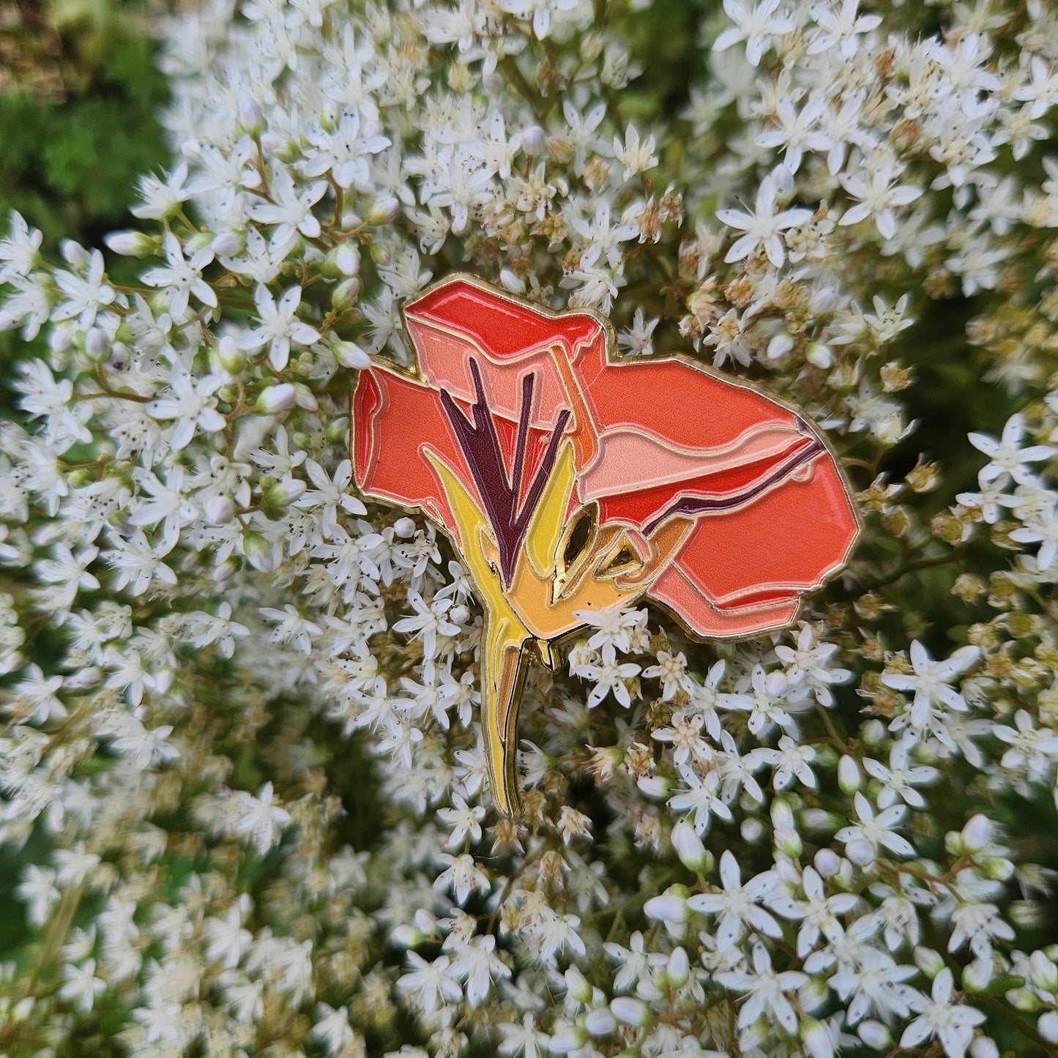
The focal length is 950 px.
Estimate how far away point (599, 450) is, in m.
0.086
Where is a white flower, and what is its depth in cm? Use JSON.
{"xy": [737, 903], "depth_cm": 8.4}
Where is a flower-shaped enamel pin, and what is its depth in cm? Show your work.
Pixel: (594, 482)
Endpoints: (352, 398), (835, 572)
Size in pixels = sqrt((835 - 352)^2 + (572 - 398)^2) = 513 px
Real size: about 4.7 cm
Distance from the camera = focal length * real size / size in pixels = 950 * 4.7 / 513 = 8.7 cm
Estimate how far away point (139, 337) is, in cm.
9.0
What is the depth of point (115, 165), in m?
0.109
